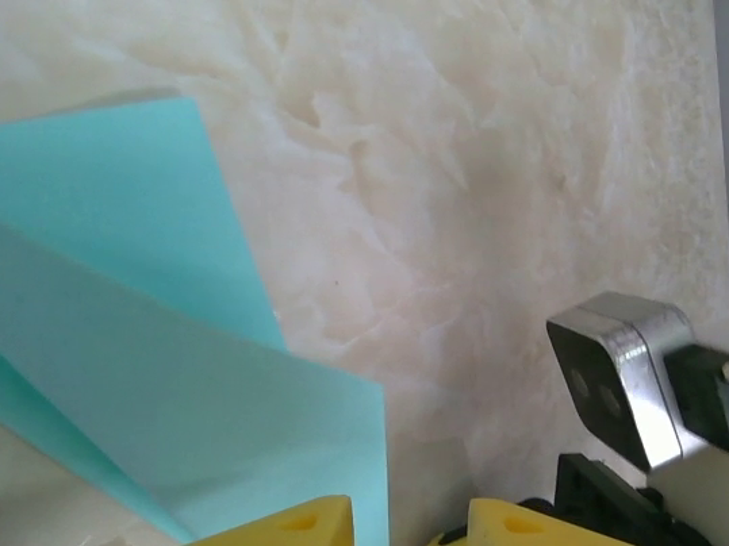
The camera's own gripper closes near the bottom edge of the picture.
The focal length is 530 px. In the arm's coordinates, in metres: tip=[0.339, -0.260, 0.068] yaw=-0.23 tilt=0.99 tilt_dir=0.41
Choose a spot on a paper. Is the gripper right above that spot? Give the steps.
Paper: pixel (116, 188)
Where the gripper would land: (239, 478)
Error right in the picture ≈ -0.030 m
Error up in the picture ≈ 0.064 m
Picture right, in the arm's axes = (cos(yaw), sin(yaw)) = (cos(-0.23), sin(-0.23)) = (0.974, -0.228)
Picture up, in the arm's axes = (-sin(yaw), cos(yaw)) = (0.228, 0.974)
Move = error right × picture right + error up × picture up = -0.030 × (0.974, -0.228) + 0.064 × (0.228, 0.974) = (-0.015, 0.069) m
Goal = tip + move = (0.339, -0.260) + (-0.015, 0.069) = (0.324, -0.191) m
Distance to move = √((-0.015)² + 0.069²) = 0.071 m
Lined up (within 0.02 m)? 0.071 ≥ 0.02, so no
